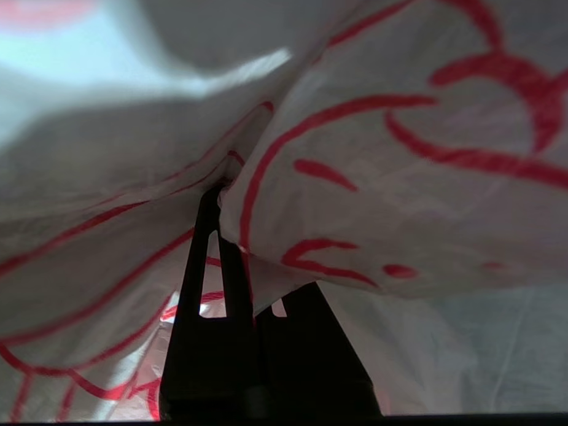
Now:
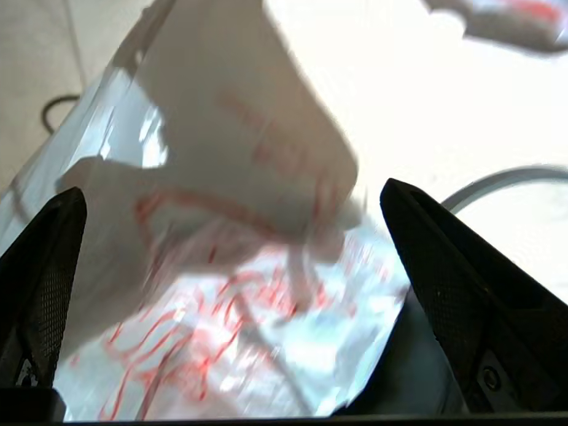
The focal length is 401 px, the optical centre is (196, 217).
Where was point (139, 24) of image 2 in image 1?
out of view
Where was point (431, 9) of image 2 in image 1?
out of view
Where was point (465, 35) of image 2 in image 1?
out of view
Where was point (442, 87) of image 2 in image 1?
out of view
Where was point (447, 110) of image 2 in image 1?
out of view
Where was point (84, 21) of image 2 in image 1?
out of view
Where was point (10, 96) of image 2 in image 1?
out of view
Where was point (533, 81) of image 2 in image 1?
out of view
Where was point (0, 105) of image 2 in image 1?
out of view
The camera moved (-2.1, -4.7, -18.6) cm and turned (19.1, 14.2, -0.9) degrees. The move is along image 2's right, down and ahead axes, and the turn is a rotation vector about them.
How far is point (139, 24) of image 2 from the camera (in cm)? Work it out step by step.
In image 1: out of view, so can't triangulate
Estimated depth ≈ 41.5 cm
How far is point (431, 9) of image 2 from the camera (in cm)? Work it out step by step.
In image 1: out of view, so can't triangulate
Estimated depth ≈ 38.5 cm
